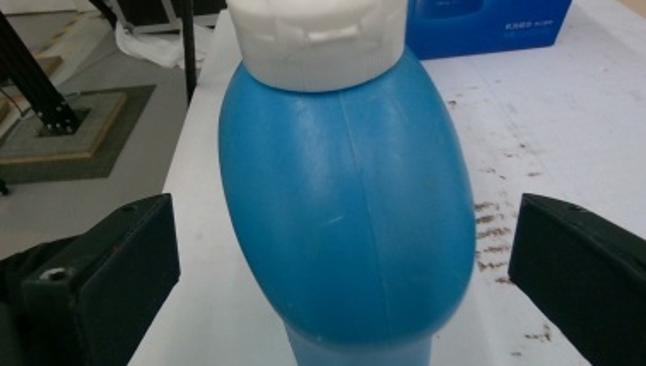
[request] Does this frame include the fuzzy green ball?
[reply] no
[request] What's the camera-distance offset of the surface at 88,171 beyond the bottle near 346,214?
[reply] 128.5 centimeters
